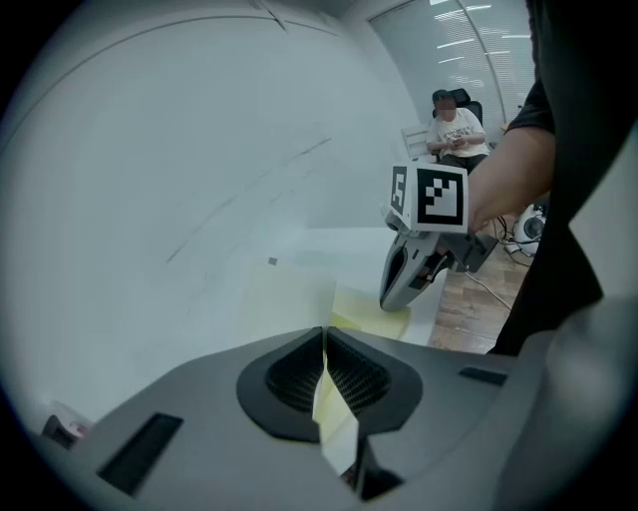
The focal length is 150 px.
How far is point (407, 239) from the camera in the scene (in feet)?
0.59

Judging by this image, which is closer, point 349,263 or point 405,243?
point 405,243

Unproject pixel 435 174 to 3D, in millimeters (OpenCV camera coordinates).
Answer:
(105, -74, 110)

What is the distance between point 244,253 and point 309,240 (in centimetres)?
27.1

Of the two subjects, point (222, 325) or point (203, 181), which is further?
point (222, 325)

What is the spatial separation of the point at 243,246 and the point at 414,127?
2.33 m

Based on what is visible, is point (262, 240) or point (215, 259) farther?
point (262, 240)

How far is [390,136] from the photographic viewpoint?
1.29 metres

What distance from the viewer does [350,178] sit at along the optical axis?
0.93 meters

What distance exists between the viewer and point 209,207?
0.46 m

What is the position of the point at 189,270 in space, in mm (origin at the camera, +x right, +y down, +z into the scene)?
(-465, 59, 434)

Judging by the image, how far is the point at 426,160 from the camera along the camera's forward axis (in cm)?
143.1

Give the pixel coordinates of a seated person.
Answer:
(455, 130)

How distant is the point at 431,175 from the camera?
0.11m

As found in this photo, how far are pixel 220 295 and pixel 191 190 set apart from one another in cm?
40.5

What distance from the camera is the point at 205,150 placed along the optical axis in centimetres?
41.1

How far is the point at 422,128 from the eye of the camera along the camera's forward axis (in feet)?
4.37

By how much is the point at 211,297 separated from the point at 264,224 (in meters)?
0.36
